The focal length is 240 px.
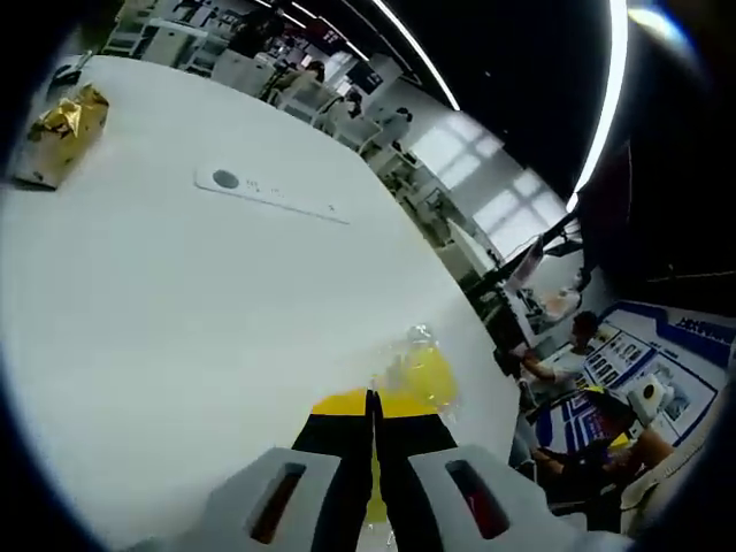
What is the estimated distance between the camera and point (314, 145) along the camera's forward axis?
656 mm

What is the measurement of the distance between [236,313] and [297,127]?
2.410ft

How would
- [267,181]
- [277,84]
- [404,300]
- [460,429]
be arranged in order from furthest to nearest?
[277,84] → [404,300] → [267,181] → [460,429]

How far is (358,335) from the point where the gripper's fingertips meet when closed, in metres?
0.159

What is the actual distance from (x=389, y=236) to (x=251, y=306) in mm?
429

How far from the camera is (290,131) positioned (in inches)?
23.20

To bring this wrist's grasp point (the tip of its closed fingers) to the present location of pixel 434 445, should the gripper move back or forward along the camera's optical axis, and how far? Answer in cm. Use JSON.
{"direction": "back", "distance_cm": 6.8}

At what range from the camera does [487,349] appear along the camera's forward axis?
0.607 metres

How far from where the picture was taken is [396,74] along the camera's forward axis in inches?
187.00

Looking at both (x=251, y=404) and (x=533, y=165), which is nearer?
(x=251, y=404)

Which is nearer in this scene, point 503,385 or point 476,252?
point 503,385

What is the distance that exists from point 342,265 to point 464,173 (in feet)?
16.487

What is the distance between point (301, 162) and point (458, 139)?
5.251m

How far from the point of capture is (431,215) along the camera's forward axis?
15.560 ft

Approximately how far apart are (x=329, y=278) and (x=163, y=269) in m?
0.201

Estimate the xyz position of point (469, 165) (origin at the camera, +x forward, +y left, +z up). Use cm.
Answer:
(442.0, -202.1, 232.7)

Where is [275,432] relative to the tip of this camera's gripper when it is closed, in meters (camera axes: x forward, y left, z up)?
(0.017, 0.069, -0.064)

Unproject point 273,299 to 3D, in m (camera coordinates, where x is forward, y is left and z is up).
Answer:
(0.223, 0.097, -0.022)

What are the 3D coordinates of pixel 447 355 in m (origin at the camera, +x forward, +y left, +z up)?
(0.411, -0.136, -0.144)

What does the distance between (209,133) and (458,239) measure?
2.054 m

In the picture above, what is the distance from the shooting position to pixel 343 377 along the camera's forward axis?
0.735 ft

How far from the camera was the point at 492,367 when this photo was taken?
0.553 metres

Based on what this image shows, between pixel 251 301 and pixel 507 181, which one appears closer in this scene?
pixel 251 301

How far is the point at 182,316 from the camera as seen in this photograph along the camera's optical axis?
14.2 centimetres

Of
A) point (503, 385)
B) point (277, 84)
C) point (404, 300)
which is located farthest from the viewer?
point (277, 84)

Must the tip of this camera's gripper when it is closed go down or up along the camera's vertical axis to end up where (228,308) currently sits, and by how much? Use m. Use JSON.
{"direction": "up", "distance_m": 0.023}

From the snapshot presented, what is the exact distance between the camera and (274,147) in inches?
17.52
